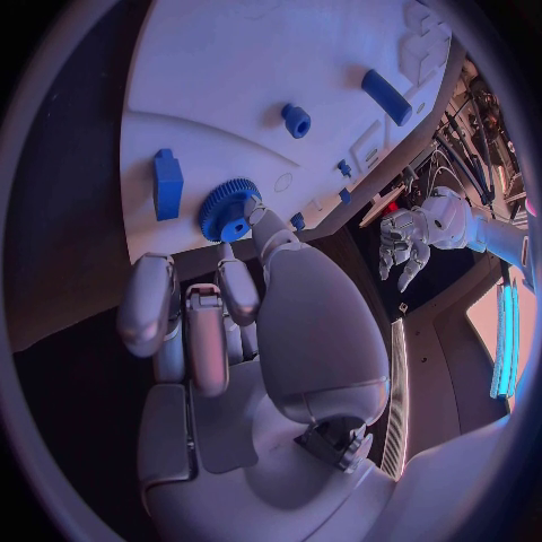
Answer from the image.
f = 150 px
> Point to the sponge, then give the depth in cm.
This photo doesn't show any sponge.
